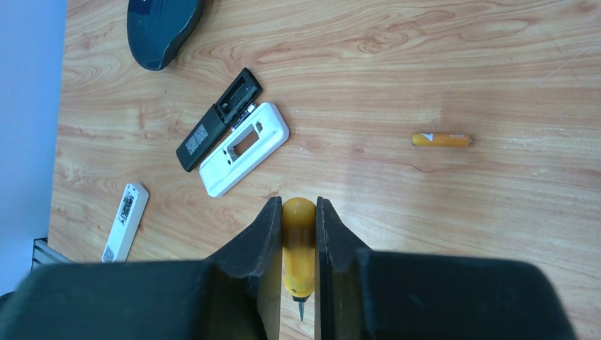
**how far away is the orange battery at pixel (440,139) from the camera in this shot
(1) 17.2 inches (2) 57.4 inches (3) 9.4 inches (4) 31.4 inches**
3

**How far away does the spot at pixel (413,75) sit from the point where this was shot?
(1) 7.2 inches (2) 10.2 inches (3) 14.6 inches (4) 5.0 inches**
2

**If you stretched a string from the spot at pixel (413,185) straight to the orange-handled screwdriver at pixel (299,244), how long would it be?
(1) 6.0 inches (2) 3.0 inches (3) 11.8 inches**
1

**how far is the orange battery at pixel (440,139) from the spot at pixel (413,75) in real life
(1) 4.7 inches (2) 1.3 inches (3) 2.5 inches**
3

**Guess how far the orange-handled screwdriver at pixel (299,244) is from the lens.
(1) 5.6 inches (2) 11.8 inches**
1

